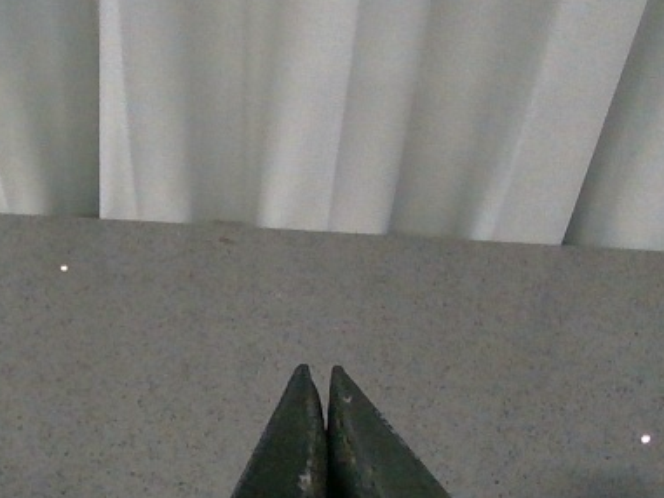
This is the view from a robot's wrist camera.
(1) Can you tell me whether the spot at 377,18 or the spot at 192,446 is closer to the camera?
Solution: The spot at 192,446 is nearer.
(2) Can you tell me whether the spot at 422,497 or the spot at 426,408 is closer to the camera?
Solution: The spot at 422,497 is nearer.
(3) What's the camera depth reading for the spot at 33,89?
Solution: I'd say 58.0 cm.
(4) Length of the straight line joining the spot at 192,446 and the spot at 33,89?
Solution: ~35.3 cm
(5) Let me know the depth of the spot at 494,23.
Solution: The camera is 56.8 cm from the spot at 494,23.
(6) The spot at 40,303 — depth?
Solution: Maybe 52.2 cm.
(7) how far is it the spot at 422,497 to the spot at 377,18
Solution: I get 51.3 cm.
